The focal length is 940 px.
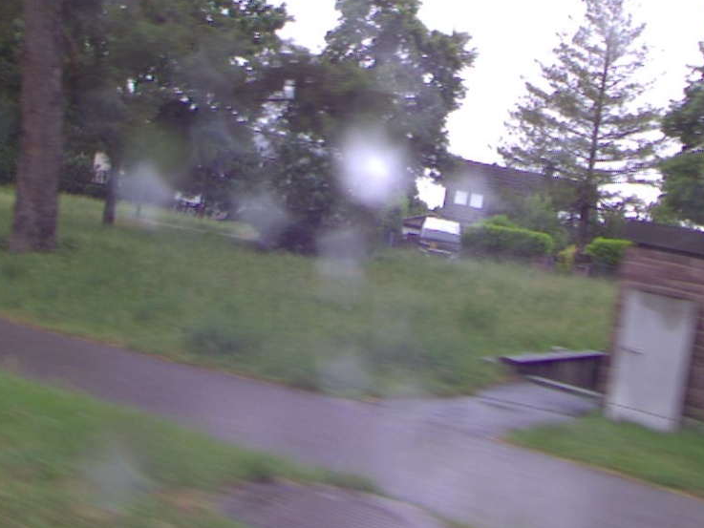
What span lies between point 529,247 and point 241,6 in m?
15.8

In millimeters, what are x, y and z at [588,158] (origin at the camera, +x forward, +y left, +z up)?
(47110, -11986, 5152)

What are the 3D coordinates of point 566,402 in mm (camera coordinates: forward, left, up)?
(9202, -2104, -1291)

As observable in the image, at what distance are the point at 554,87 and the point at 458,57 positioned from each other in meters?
22.1

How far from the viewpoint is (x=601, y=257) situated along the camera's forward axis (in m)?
34.9

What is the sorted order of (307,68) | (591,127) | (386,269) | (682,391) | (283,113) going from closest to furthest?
(682,391) < (307,68) < (283,113) < (386,269) < (591,127)

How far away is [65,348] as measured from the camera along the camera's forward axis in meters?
8.59

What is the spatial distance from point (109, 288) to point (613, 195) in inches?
1484

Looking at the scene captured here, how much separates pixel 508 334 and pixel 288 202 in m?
13.7

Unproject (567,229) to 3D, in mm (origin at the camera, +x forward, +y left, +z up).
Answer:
(47590, -10983, 1701)

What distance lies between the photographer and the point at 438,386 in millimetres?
8608

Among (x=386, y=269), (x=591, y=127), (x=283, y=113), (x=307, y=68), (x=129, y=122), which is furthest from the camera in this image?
(x=591, y=127)

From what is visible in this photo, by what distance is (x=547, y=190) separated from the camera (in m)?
47.4

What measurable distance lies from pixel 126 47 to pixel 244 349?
14.7 feet

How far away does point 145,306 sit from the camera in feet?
34.7

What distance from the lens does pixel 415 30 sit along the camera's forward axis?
98.5 feet

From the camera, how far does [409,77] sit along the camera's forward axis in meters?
29.6

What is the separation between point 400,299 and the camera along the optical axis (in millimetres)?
14700

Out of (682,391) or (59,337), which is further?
(59,337)

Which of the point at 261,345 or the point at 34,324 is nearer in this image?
the point at 261,345

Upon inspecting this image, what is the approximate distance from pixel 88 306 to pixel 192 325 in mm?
1271

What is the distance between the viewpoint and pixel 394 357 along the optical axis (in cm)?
937

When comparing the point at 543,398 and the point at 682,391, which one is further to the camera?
the point at 543,398
